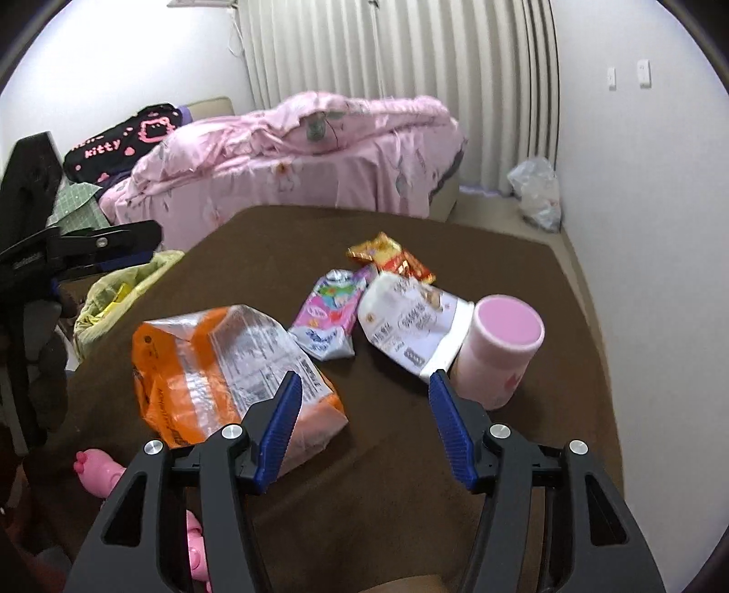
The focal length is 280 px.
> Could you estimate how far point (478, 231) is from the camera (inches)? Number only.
15.6
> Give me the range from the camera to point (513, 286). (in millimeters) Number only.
294
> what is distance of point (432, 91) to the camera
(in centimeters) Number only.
162.9
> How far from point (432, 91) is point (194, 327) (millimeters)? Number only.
2272
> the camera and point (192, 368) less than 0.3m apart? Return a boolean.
True
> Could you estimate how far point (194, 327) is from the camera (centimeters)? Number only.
19.1
